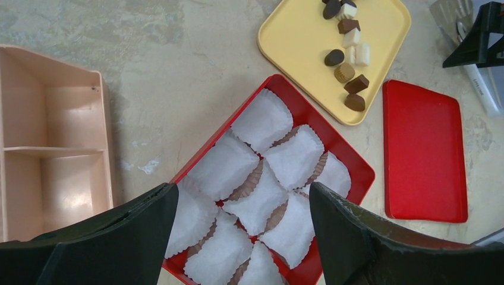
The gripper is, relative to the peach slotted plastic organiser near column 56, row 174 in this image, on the right.
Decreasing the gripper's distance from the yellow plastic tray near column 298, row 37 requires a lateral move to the right.
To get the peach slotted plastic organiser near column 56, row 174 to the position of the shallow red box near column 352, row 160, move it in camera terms 13.0in right, 0.3in up and 4.3in forward.
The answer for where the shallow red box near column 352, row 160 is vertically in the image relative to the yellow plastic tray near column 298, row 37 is down.
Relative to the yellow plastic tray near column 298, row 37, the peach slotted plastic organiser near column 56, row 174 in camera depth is closer.
